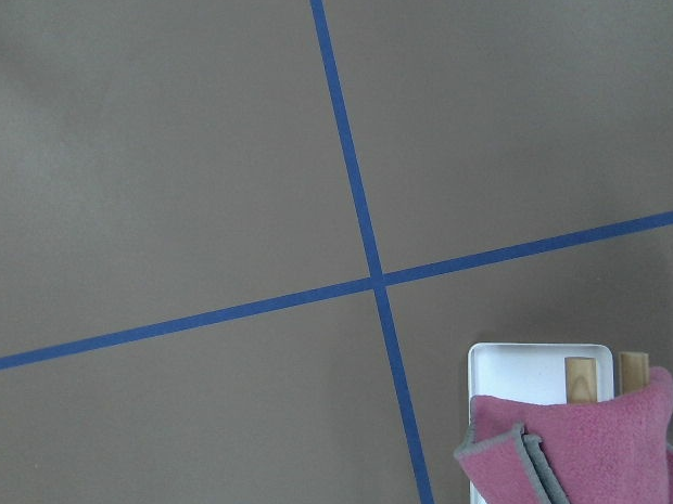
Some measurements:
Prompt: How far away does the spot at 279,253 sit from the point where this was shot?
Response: 42.1 cm

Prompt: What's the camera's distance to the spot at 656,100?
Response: 40.8 cm

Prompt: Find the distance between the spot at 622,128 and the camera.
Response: 40.8 cm

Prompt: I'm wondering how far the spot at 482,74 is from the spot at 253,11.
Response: 20.8 cm

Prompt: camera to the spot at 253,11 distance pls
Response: 45.1 cm

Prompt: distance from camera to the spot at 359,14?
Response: 44.1 cm

